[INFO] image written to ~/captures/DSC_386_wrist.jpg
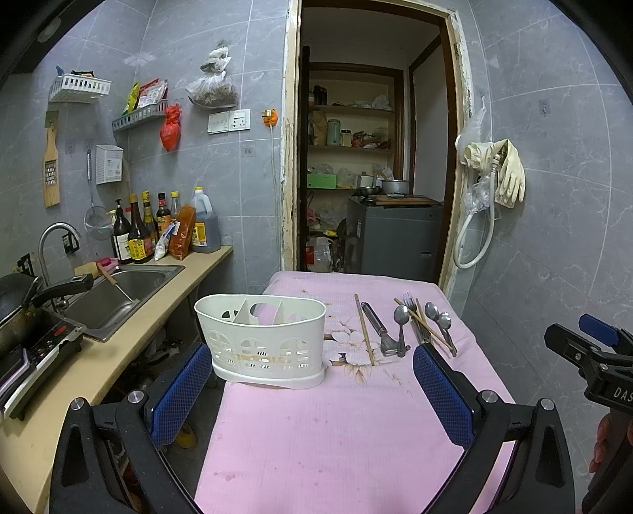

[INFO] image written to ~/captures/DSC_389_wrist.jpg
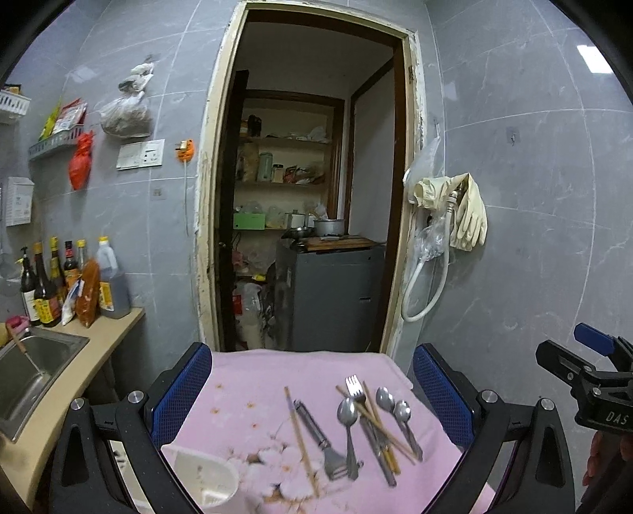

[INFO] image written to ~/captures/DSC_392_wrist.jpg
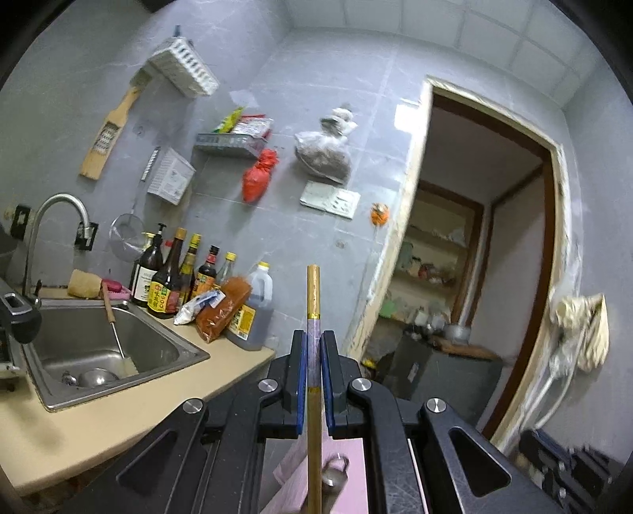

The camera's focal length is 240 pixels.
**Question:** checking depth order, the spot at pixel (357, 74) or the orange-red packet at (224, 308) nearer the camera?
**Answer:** the orange-red packet at (224, 308)

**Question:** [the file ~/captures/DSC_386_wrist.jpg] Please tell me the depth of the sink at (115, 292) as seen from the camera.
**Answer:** around 666 millimetres

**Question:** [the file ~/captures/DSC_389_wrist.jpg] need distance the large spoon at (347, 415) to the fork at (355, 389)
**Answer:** around 83 millimetres

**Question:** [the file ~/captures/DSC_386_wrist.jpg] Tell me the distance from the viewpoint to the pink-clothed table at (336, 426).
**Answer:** around 283 millimetres

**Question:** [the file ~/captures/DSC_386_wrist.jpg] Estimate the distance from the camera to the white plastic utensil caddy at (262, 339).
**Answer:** around 303 millimetres

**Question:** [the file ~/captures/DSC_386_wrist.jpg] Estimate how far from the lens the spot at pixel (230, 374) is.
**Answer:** around 344 millimetres

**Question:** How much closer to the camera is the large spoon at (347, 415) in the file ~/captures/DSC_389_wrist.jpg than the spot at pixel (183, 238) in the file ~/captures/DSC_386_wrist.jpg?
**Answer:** 425 millimetres

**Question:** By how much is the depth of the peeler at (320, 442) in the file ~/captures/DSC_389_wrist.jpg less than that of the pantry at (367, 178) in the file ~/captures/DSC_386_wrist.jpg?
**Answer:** 1649 millimetres

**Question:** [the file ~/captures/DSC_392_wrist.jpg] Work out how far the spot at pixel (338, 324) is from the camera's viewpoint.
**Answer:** around 709 millimetres

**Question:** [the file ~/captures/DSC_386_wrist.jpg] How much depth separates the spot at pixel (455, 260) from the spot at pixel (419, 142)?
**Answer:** around 741 millimetres

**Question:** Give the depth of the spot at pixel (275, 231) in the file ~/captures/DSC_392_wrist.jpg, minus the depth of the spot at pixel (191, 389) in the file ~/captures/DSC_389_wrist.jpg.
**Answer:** 684 millimetres

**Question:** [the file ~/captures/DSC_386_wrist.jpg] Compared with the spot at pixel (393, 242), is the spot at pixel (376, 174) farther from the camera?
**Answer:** yes

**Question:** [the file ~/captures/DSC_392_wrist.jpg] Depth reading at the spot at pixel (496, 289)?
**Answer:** around 1322 millimetres

